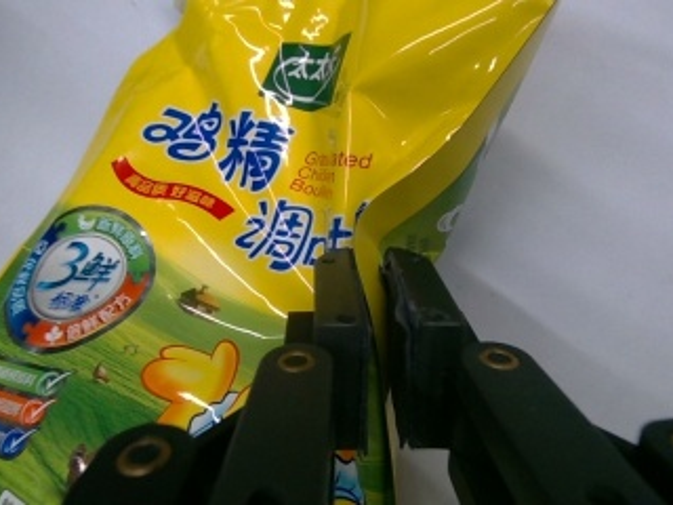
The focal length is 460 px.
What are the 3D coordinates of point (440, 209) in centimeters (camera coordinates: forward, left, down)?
(9.9, -2.2, -0.9)

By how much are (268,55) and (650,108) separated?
0.363 ft

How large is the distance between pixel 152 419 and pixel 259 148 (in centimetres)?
7.7

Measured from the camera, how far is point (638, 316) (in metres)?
0.114

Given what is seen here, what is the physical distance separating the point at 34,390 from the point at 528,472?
0.110 m

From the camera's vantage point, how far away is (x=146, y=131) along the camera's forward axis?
13.9 centimetres

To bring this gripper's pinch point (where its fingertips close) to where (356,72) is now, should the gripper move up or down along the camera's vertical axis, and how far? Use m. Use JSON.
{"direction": "up", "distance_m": 0.047}

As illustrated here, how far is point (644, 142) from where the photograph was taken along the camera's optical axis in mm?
127

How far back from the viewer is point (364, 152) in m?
0.100

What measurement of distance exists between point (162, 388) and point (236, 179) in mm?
61

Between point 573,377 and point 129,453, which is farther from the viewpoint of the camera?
point 573,377

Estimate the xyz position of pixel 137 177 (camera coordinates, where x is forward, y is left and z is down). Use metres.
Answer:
(0.134, 0.059, -0.022)

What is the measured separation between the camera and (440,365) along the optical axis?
74 mm

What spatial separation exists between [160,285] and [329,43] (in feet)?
0.255

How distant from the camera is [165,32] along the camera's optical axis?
16.8 cm

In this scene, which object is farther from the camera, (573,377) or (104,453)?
(573,377)

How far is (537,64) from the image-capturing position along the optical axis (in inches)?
5.51

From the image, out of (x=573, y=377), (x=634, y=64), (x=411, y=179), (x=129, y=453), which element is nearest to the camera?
(x=129, y=453)

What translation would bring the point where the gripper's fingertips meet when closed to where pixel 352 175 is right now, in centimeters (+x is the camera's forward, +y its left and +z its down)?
(-1.3, 0.4, -2.3)

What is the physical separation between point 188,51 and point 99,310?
0.282 ft

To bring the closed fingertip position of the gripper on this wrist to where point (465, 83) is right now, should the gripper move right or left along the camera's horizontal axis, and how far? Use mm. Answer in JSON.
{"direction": "right", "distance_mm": 19}

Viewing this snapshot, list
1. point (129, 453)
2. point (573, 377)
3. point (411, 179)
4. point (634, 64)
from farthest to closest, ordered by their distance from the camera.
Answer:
point (634, 64) > point (573, 377) > point (411, 179) > point (129, 453)

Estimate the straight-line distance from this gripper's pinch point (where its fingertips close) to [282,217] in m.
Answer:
0.031

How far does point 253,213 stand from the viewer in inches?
5.06

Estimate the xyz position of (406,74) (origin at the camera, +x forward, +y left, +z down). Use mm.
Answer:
(96, -15, -37)

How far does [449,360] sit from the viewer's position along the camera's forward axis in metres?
0.074

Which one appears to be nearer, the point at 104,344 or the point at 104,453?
the point at 104,453
